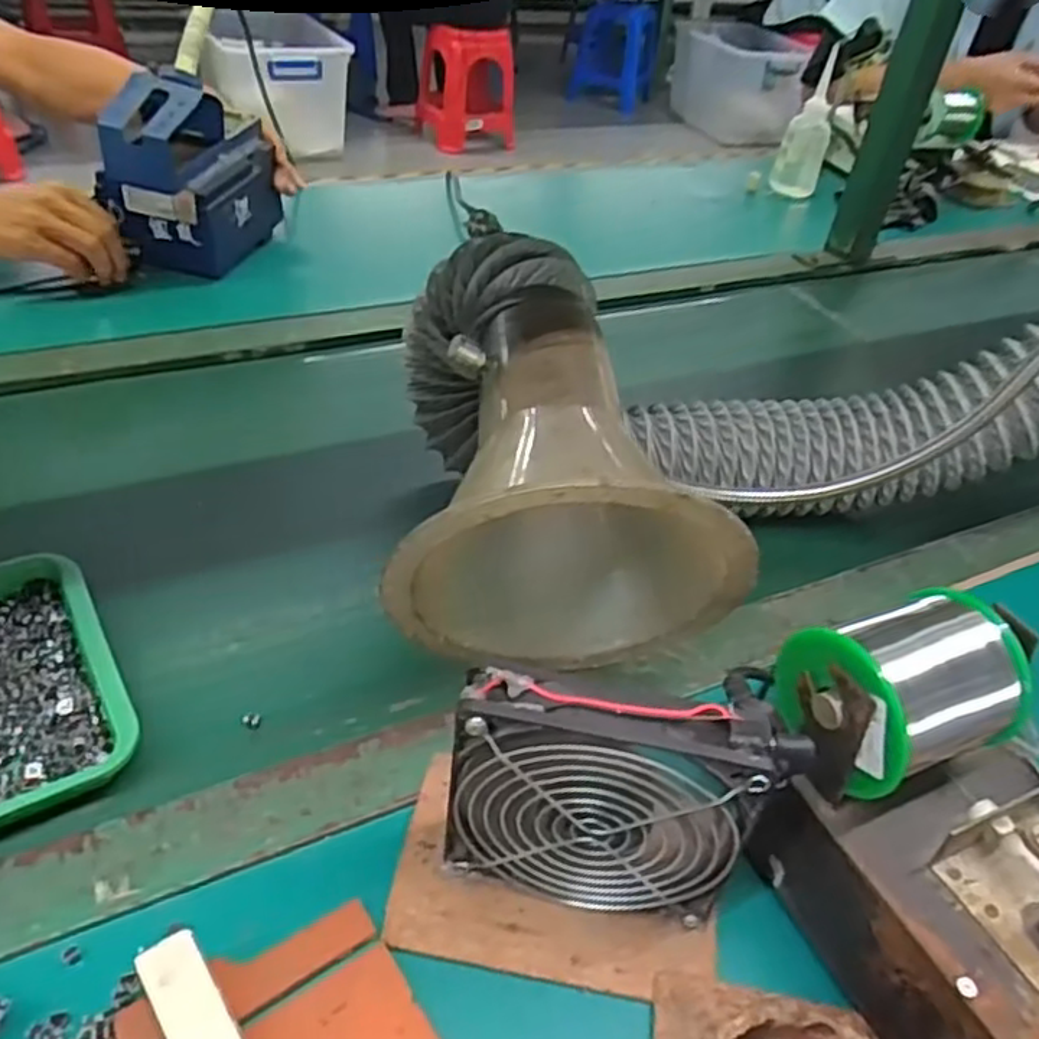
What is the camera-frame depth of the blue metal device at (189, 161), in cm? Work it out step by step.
Opposite edges: (185, 74), (187, 275)
Real size across the view: about 19.1 cm
Apparent size = sqrt((187 - 185)^2 + (275 - 74)^2) = 201 px
Focal length: about 860 px
Distance = focal length * real size / apparent size = 860 * 19.1 / 201 = 81.7 cm
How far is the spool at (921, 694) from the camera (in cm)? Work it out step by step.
Opposite edges: (787, 728), (1016, 620)
Real size across the view: about 10.7 cm
Apparent size = sqrt((1016 - 787)^2 + (728 - 620)^2) = 253 px
Distance = focal length * real size / apparent size = 860 * 10.7 / 253 = 36.4 cm
